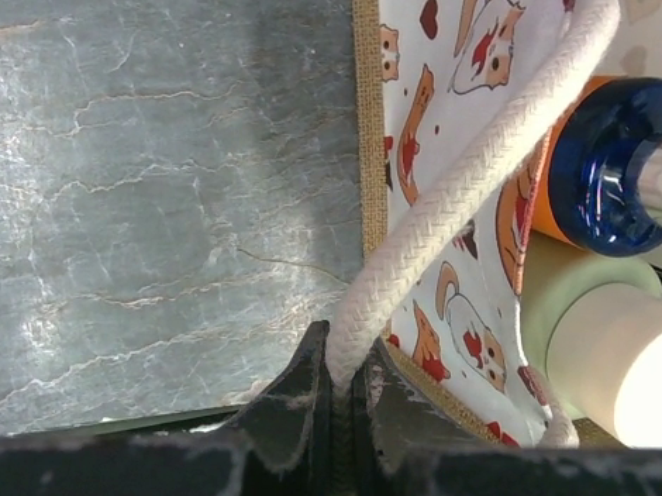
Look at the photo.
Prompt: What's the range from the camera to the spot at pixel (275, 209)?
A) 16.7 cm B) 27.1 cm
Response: B)

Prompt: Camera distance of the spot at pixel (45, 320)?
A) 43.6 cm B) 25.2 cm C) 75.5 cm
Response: B)

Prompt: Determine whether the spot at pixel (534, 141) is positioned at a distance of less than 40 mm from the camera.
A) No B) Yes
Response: A)

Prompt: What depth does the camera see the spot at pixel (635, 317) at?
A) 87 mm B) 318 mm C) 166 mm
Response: C)

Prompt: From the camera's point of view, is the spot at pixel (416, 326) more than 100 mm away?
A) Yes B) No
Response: A)

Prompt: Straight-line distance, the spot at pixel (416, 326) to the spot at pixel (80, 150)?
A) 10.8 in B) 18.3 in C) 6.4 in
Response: C)

